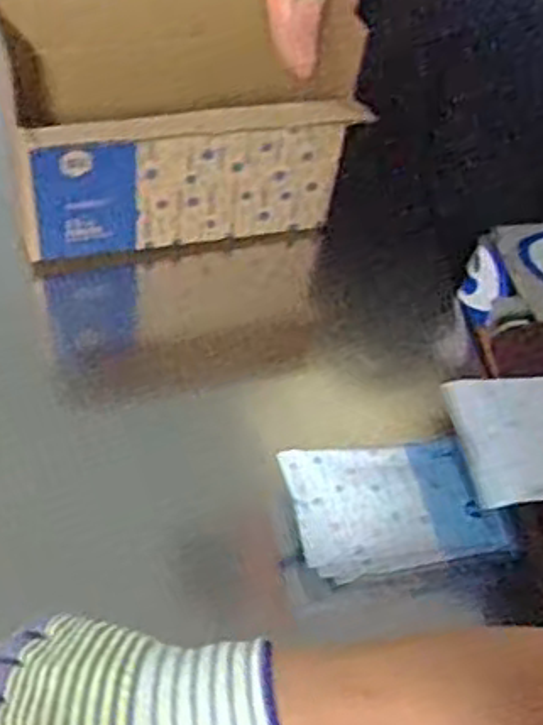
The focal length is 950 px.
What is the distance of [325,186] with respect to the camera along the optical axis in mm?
777

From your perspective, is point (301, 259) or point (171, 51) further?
point (301, 259)

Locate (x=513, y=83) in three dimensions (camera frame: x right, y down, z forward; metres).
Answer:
(0.170, -0.196, 0.732)

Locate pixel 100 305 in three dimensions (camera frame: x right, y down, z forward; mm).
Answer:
(-144, -47, 799)

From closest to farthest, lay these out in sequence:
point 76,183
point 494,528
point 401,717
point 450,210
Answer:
point 401,717 → point 494,528 → point 76,183 → point 450,210

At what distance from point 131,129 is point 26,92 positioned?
11.0 centimetres

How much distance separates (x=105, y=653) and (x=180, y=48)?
484mm

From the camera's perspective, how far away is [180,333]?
880 millimetres

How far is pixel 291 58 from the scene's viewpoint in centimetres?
74.3

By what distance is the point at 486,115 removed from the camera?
2.446 feet

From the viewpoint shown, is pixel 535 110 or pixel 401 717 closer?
pixel 401 717

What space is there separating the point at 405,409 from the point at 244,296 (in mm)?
183

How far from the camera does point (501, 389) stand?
603 millimetres

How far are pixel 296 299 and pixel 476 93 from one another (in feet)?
0.77

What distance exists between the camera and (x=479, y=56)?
724 millimetres

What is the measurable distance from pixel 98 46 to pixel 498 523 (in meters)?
0.45

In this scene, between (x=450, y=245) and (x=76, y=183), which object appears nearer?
(x=76, y=183)

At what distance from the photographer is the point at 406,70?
2.461 feet

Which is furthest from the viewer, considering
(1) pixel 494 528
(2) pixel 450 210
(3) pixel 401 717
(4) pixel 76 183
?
(2) pixel 450 210

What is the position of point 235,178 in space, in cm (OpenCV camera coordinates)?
(-2.9, -13.7, 74.4)

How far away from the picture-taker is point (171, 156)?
70.9 cm

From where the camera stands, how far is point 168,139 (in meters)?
0.70

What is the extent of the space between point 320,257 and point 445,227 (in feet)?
0.37
